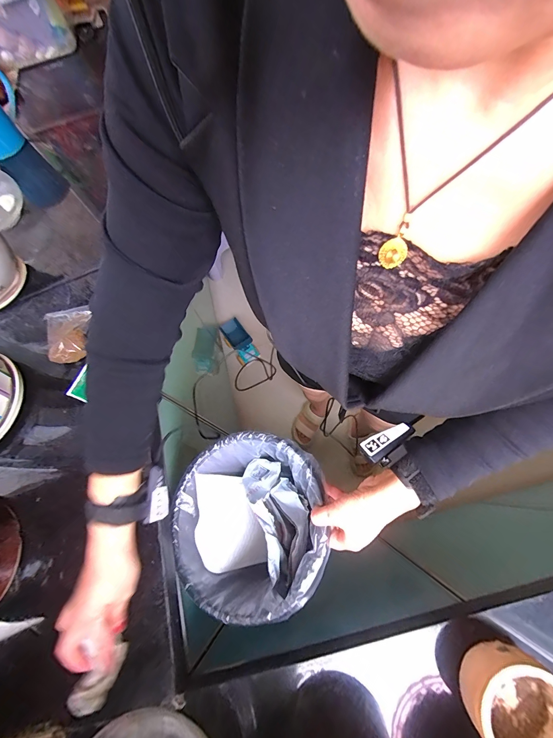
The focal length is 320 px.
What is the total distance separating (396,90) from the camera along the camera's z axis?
0.142 meters

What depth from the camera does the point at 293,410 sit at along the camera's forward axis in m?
1.468

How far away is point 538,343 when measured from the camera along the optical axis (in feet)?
0.609

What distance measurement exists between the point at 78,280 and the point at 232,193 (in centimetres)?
50.4

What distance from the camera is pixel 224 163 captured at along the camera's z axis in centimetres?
18.1

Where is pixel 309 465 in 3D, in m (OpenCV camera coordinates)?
(0.046, 0.134, 0.441)

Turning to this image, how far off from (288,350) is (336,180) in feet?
0.474

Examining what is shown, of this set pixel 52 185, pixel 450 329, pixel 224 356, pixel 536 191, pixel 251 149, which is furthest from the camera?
pixel 224 356

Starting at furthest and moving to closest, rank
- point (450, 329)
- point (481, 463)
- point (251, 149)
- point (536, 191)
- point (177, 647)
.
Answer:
point (177, 647) → point (481, 463) → point (450, 329) → point (251, 149) → point (536, 191)

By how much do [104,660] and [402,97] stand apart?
0.563m

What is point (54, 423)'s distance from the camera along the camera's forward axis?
1.720ft

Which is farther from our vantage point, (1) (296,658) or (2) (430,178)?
(1) (296,658)

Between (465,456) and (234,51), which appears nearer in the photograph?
(234,51)

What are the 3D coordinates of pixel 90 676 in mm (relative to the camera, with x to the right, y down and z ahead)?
(-207, 342, 353)

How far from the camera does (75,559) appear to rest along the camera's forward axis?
0.417 metres

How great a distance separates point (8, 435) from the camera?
479 millimetres

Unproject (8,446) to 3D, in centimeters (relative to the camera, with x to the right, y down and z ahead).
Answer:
(-40.7, 11.8, 48.2)

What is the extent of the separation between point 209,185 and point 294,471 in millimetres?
380

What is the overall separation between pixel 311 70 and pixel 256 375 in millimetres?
1288

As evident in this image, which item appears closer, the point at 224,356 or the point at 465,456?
the point at 465,456

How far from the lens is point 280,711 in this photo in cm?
39.6

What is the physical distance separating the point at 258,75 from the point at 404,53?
0.106 metres

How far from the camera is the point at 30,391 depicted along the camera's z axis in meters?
0.510
